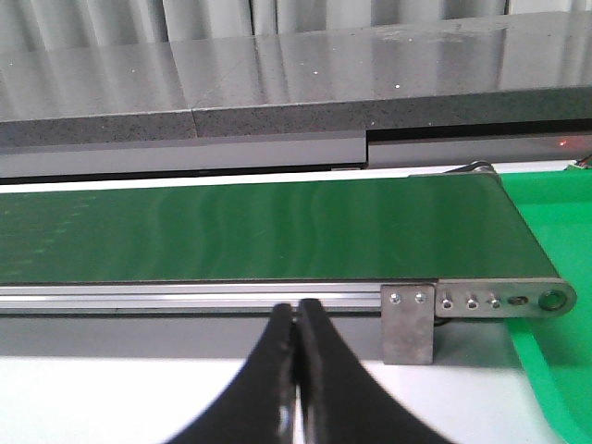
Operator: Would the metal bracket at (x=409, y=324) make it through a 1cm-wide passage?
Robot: No
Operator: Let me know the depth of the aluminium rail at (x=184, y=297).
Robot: 31.1cm
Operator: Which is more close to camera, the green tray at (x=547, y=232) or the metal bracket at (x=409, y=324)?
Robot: The metal bracket
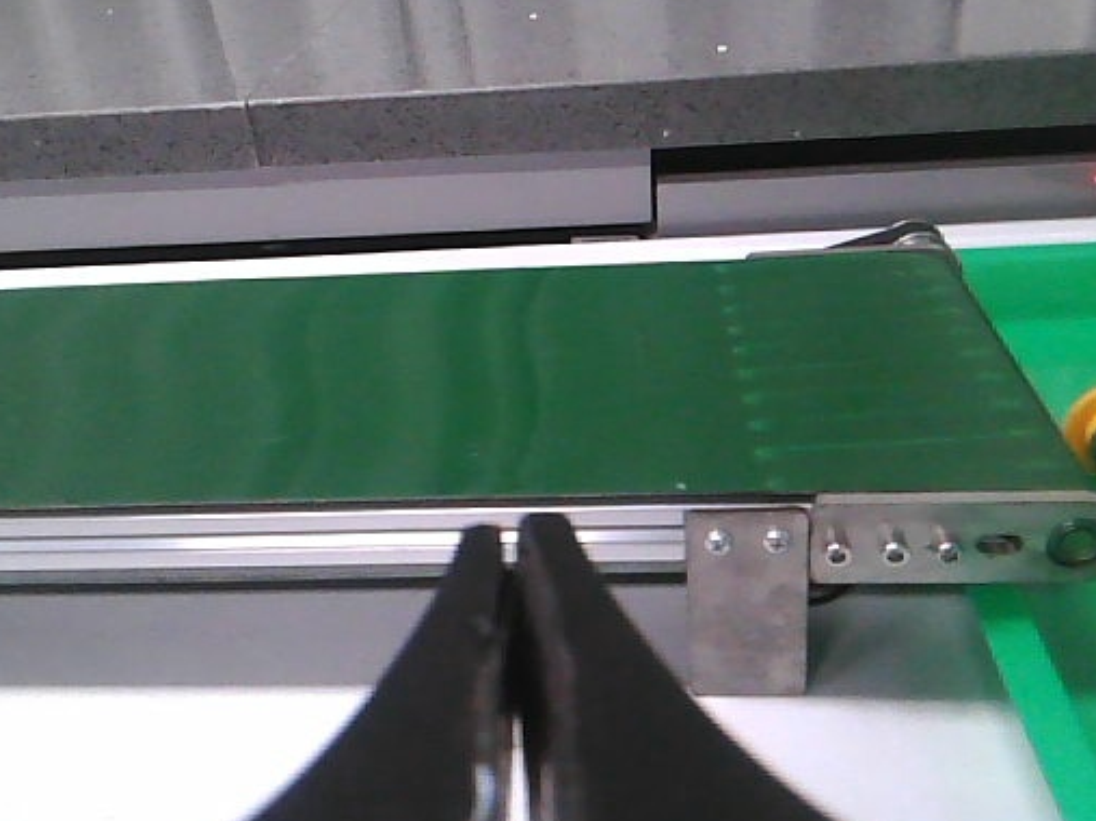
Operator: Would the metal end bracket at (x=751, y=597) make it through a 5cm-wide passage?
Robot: Yes
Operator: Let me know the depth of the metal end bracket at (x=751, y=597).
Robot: 29.8cm
